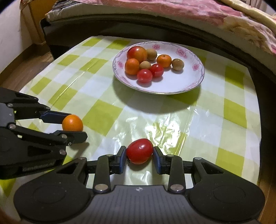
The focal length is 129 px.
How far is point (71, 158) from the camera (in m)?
0.172
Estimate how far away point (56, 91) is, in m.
0.246
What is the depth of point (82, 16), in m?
0.370
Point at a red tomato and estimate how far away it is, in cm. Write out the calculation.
Position in the image: (139, 151)
Opposite edges: (134, 140), (145, 162)
Size in pixels = sqrt((145 - 134)^2 + (162 - 140)^2) = 25 px
True size ≈ 2.7 cm
Distance = focal length * true size / size in pixels = 129 * 2.7 / 25 = 13.9 cm
